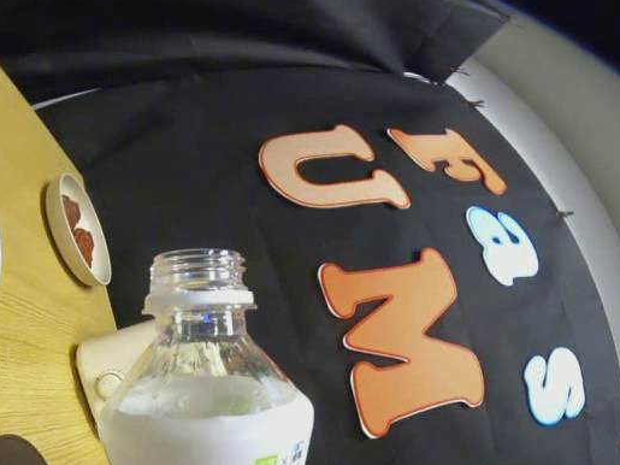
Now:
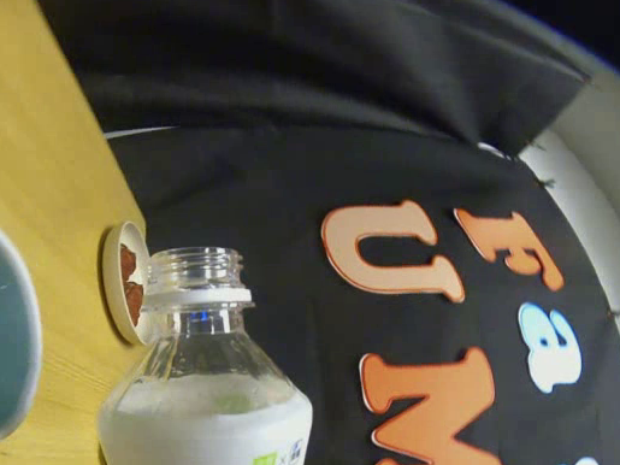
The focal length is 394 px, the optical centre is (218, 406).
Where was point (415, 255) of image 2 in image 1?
[355, 171]
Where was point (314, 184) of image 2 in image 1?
[245, 120]
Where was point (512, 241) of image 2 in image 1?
[449, 153]
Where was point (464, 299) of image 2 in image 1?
[409, 205]
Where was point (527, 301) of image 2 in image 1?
[473, 205]
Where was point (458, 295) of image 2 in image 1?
[403, 203]
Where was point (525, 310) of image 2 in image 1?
[472, 212]
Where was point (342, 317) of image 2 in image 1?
[291, 233]
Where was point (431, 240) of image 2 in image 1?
[368, 157]
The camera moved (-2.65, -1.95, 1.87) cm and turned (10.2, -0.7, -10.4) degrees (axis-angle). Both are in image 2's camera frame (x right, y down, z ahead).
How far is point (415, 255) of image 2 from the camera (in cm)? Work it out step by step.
Same point in image 1: (355, 171)
Lens distortion: too large to triangulate
Depth by eye ≈ 60.5 cm
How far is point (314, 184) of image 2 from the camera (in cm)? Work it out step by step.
Same point in image 1: (245, 120)
Lens distortion: too large to triangulate
Depth by eye ≈ 64.3 cm
